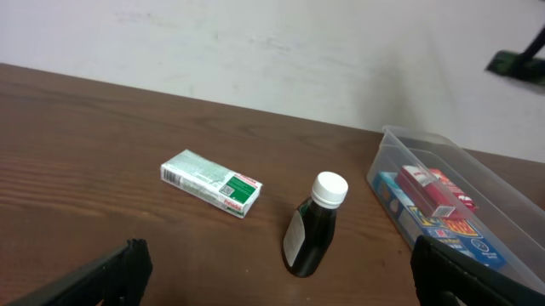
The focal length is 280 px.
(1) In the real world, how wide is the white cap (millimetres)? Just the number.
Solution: 29
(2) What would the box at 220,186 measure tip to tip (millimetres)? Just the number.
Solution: 121
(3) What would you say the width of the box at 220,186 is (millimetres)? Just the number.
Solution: 47
